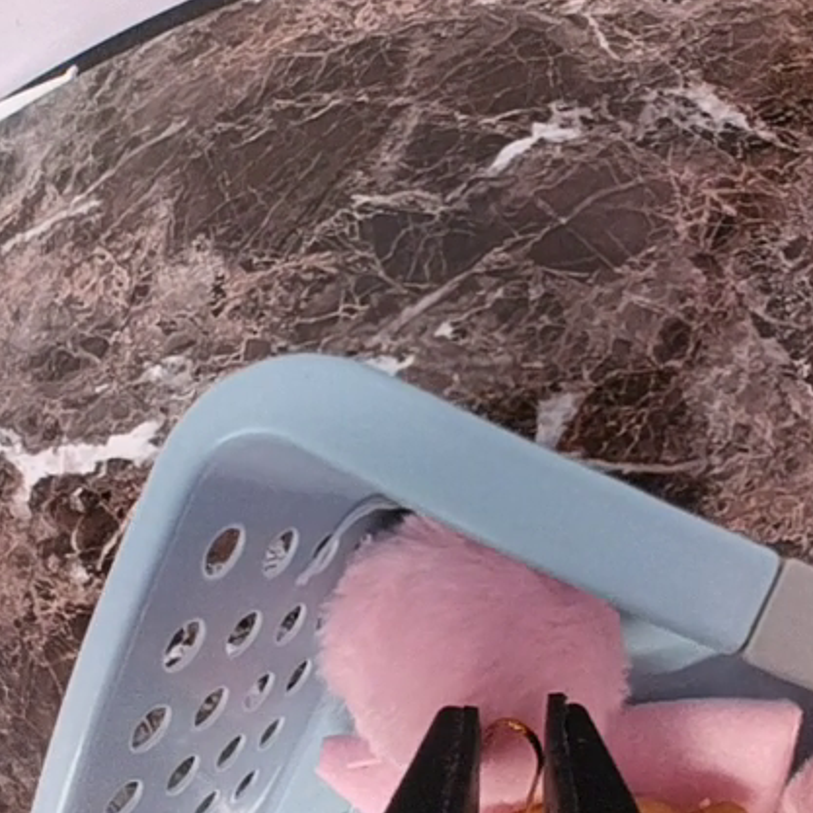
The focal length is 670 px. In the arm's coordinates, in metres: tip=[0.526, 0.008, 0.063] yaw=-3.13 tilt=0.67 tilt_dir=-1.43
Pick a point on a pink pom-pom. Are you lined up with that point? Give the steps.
Pink pom-pom: pixel (437, 620)
Spot straight below the gripper: (533, 673)
Error right in the picture ≈ -0.012 m
Error up in the picture ≈ 0.017 m
Picture right, in the arm's axes = (cos(yaw), sin(yaw)) = (cos(-3.13), sin(-3.13)) = (-1.000, -0.012)
Picture up, in the arm's axes = (-sin(yaw), cos(yaw)) = (0.012, -1.000)
Move = error right * picture right + error up * picture up = -0.012 * (-1.000, -0.012) + 0.017 * (0.012, -1.000) = (0.012, -0.017) m
New position = tip + move = (0.526, 0.008) + (0.012, -0.017) = (0.538, -0.009) m
Distance to move = sqrt(0.012^2 + (-0.017)^2) = 0.021 m
Lined up (within 0.02 m)? 0.021 >= 0.02, so no
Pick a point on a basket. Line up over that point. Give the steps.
Basket: pixel (199, 714)
Spot straight below the gripper: (533, 673)
Error right in the picture ≈ -0.049 m
Error up in the picture ≈ 0.000 m
Picture right, in the arm's axes = (cos(yaw), sin(yaw)) = (cos(-3.13), sin(-3.13)) = (-1.000, -0.012)
Picture up, in the arm's axes = (-sin(yaw), cos(yaw)) = (0.012, -1.000)
Move = error right * picture right + error up * picture up = -0.049 * (-1.000, -0.012) + 0.000 * (0.012, -1.000) = (0.049, 0.001) m
New position = tip + move = (0.526, 0.008) + (0.049, 0.001) = (0.575, 0.009) m
Distance to move = sqrt(0.049^2 + 0.001^2) = 0.049 m
Already lined up (within 0.02 m)? 0.049 >= 0.02, so no
